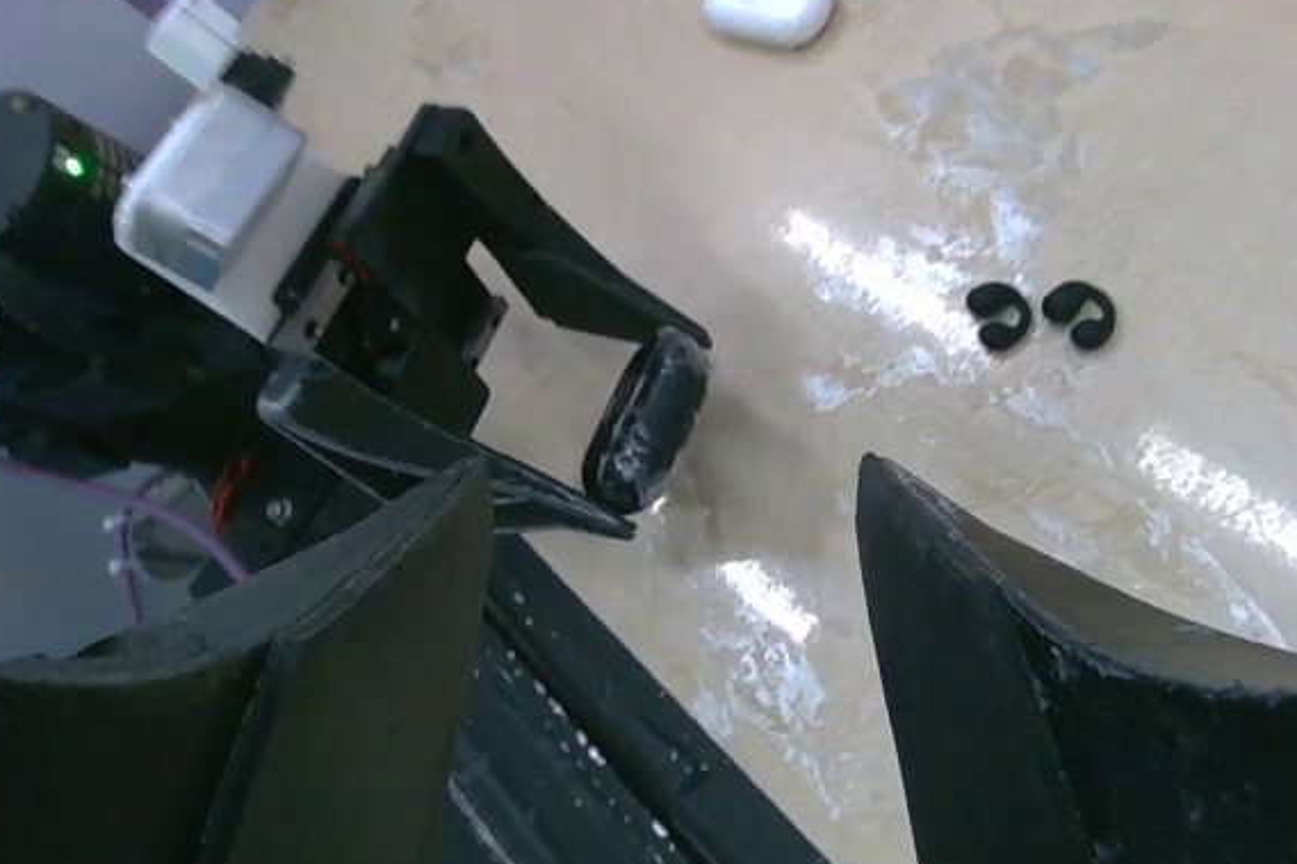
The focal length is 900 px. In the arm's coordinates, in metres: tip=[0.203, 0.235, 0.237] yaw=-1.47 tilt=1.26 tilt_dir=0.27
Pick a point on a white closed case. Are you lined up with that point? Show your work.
White closed case: pixel (767, 1)
Spot straight below the gripper: (947, 587)
Offset right in the picture ≈ -0.049 m
Offset up in the picture ≈ 0.264 m
Picture right, in the arm's axes = (cos(yaw), sin(yaw)) = (cos(-1.47), sin(-1.47)) = (0.101, -0.995)
Picture up, in the arm's axes = (-sin(yaw), cos(yaw)) = (0.995, 0.101)
Move = offset right · picture right + offset up · picture up = -0.049 · (0.101, -0.995) + 0.264 · (0.995, 0.101) = (0.258, 0.075) m
Goal = tip + move = (0.203, 0.235) + (0.258, 0.075) = (0.461, 0.310) m
Distance to move = √(0.258² + 0.075²) = 0.269 m
Lined up (within 0.02 m)? 0.269 ≥ 0.02, so no
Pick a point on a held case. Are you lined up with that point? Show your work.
Held case: pixel (646, 420)
Spot straight below the gripper: (947, 587)
Offset right in the picture ≈ -0.070 m
Offset up in the picture ≈ 0.048 m
Picture right, in the arm's axes = (cos(yaw), sin(yaw)) = (cos(-1.47), sin(-1.47)) = (0.101, -0.995)
Picture up, in the arm's axes = (-sin(yaw), cos(yaw)) = (0.995, 0.101)
Move = offset right · picture right + offset up · picture up = -0.070 · (0.101, -0.995) + 0.048 · (0.995, 0.101) = (0.041, 0.074) m
Goal = tip + move = (0.203, 0.235) + (0.041, 0.074) = (0.244, 0.309) m
Distance to move = √(0.041² + 0.074²) = 0.085 m
Lined up (within 0.02 m)? 0.085 ≥ 0.02, so no
